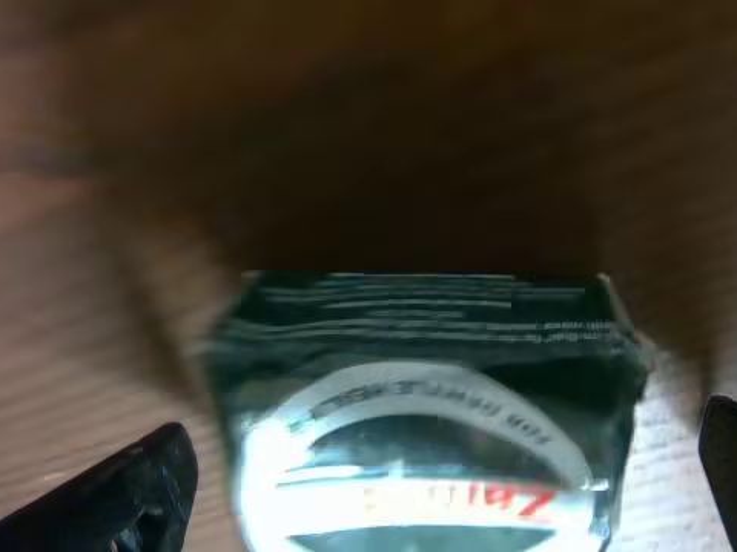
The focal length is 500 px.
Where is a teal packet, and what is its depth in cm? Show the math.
Location: (426, 393)
Endpoints: (218, 411), (633, 411)
Size in pixels = 633 - 218 = 415 px
Actual size: about 5.8 cm
Depth = focal length * actual size / size in pixels = 500 * 5.8 / 415 = 7.0 cm
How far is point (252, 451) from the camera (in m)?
0.07
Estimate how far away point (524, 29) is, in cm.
7.2
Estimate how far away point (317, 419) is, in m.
0.07
